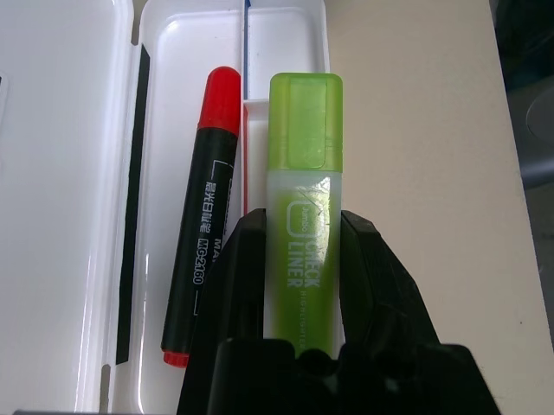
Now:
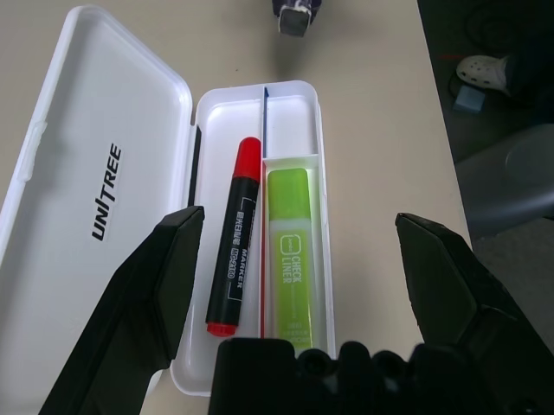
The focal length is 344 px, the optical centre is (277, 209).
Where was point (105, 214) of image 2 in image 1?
out of view
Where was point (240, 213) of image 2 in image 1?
[210, 185]
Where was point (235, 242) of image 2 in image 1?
[203, 229]
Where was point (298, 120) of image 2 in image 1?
[293, 45]
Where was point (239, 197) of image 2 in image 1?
[208, 160]
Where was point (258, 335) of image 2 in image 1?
hidden
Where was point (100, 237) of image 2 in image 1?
out of view
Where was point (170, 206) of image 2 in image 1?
[102, 169]
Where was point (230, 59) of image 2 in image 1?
out of view
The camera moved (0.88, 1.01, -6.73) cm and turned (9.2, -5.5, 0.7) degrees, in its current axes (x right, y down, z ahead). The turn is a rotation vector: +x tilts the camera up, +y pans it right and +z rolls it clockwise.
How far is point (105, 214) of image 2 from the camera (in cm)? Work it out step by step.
Match in image 1: out of view, so can't triangulate
Estimated depth ≈ 17.6 cm
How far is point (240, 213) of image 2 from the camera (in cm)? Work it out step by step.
Match in image 1: (210, 185)
Lens distortion: small
Corrected for the turn = (210, 185) rotated by (-9.2, 5.5, -0.7) degrees = (244, 241)
Parallax in y = 241 - 213 = 28 px
Pixels from centre = 241 - 209 = 32 px
Depth = (focal length · move down - pixels from centre · move ahead) / parallax = (344 · 1.01 - 32 · (-6.73)) / 28 = (347.44 - (-215.36)) / 28 = 562.8 / 28 = 20.1 cm
